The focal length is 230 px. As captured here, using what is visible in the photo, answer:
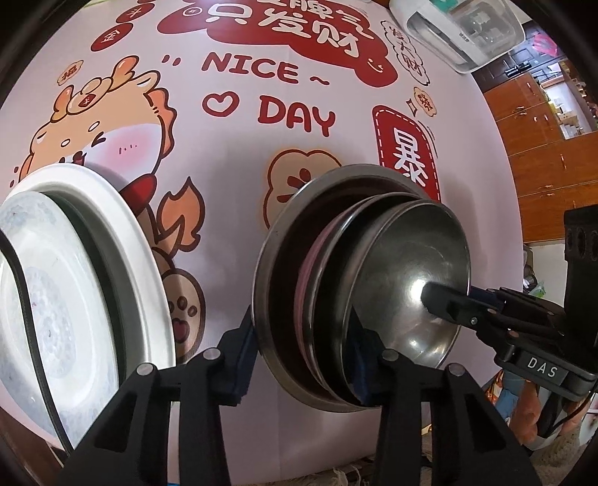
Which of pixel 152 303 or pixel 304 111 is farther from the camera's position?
pixel 304 111

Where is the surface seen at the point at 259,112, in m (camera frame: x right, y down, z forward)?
(-0.031, -0.114, 0.158)

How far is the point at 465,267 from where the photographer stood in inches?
4.79

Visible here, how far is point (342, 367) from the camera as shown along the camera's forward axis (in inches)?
3.51

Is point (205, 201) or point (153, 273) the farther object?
point (205, 201)

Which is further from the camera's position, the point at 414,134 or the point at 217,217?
the point at 414,134

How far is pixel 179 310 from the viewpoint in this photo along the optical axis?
132 mm

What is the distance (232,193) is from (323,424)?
20.2 cm

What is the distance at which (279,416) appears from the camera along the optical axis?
148mm

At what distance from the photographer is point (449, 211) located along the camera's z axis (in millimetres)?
109

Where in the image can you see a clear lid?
(464,26)

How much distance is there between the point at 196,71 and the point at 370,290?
0.227m

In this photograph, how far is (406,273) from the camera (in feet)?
0.445

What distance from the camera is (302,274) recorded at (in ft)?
0.324

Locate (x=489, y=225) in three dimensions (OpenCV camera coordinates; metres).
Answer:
(0.318, -0.046, 0.282)

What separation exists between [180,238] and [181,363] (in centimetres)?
8.4

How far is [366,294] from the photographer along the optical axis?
13.4 cm

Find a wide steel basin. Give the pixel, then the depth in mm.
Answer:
(269, 257), 102 mm

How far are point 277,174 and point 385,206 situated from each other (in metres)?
0.090
